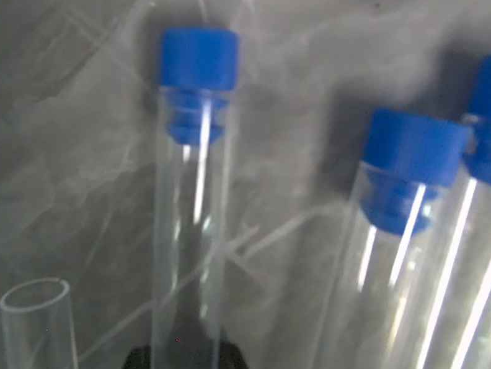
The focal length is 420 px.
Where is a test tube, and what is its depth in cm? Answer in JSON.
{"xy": [199, 52], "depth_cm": 7.9}
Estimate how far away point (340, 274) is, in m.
0.09
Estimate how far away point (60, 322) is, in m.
0.10
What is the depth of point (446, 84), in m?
0.08
